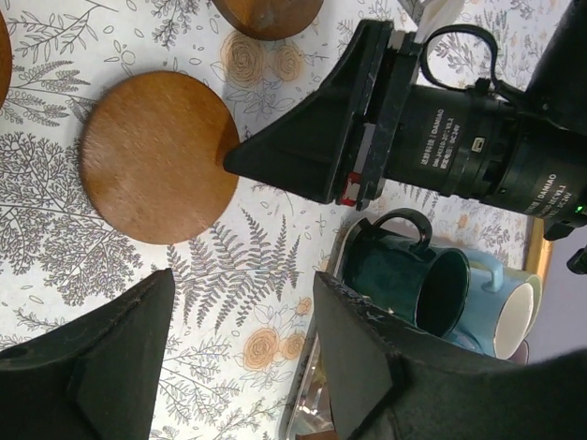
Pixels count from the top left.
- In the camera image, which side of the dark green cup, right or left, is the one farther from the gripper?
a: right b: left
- a
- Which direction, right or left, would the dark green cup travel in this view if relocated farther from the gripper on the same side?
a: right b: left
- a
